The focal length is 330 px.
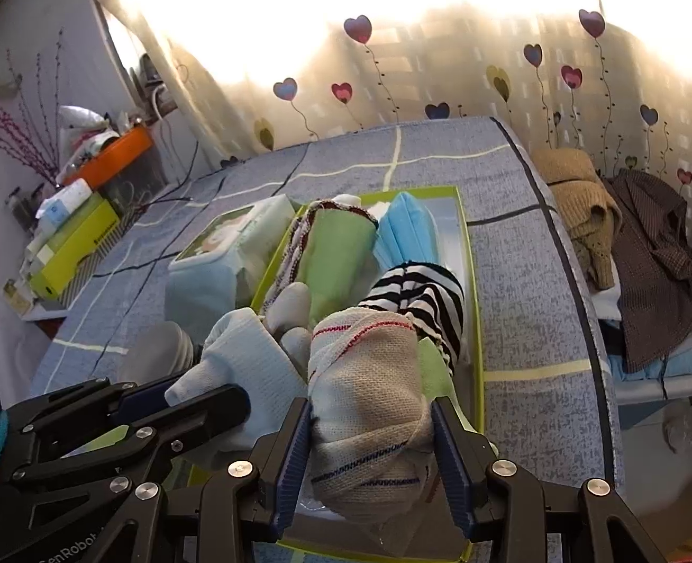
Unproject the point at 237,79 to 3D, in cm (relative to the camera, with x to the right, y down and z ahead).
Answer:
(-22.8, -42.5, 55.7)

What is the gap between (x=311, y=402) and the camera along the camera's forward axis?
0.111 meters

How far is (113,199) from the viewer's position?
702 millimetres

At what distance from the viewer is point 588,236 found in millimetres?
352

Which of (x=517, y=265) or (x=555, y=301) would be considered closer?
(x=555, y=301)

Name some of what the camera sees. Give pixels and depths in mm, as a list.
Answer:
- tray [476,333]: 162 mm
- beige roll [370,386]: 102 mm

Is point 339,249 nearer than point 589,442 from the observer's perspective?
No

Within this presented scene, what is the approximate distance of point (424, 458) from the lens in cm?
9.8

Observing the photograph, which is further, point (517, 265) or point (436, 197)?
point (436, 197)

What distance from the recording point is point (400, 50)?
0.488 meters

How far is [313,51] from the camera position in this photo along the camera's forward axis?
527 mm

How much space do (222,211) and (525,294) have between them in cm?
44.2

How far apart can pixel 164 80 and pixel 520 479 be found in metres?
0.813

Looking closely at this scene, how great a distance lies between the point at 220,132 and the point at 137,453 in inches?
27.82

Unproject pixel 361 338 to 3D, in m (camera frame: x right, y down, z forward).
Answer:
(0.005, 0.020, 0.113)

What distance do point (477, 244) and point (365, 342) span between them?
187mm

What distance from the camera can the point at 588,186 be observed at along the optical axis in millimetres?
366

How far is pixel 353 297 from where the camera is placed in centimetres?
21.6
